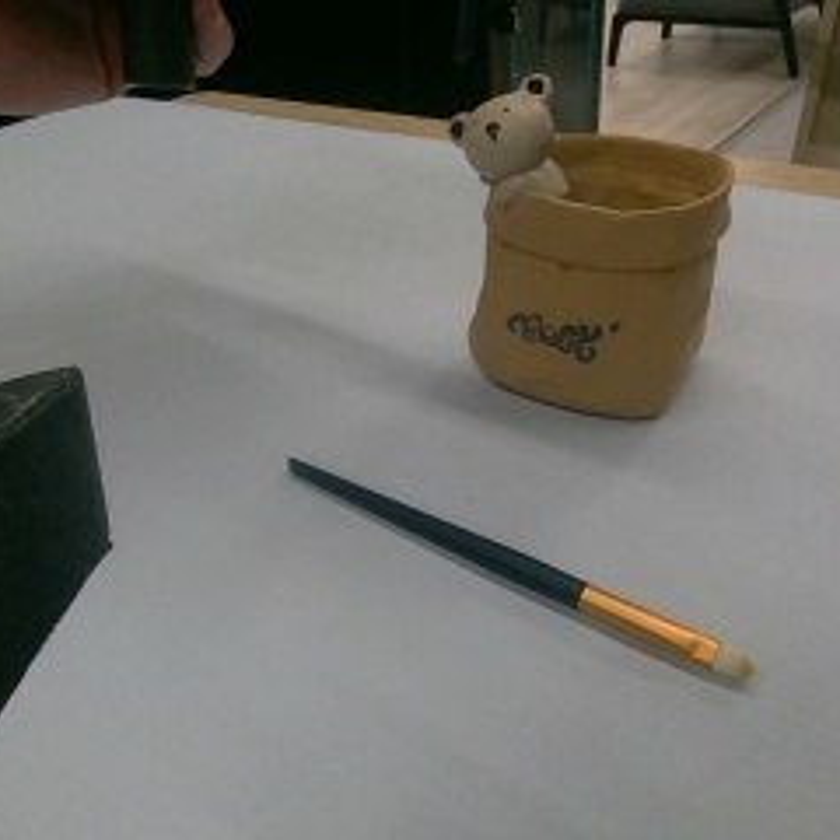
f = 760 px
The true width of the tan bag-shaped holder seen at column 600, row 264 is 7.2 cm.
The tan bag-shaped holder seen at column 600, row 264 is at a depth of 23.0 cm.
